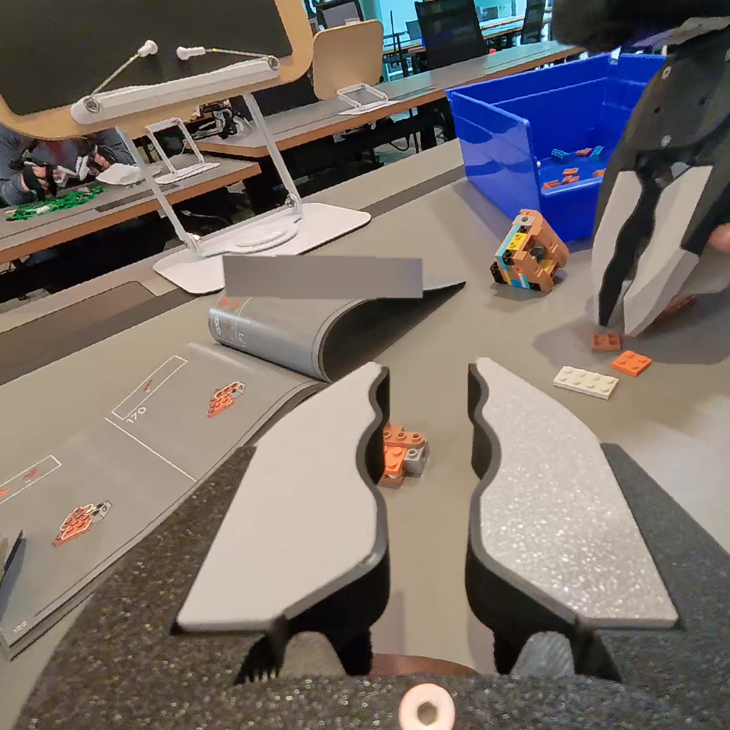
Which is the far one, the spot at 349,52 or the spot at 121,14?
spot at 349,52

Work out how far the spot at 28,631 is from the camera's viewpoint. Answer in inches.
8.3

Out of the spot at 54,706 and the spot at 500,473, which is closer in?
spot at 54,706

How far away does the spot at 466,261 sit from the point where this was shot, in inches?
16.5

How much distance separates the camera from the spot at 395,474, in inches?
8.7

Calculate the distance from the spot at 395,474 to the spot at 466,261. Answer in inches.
10.2

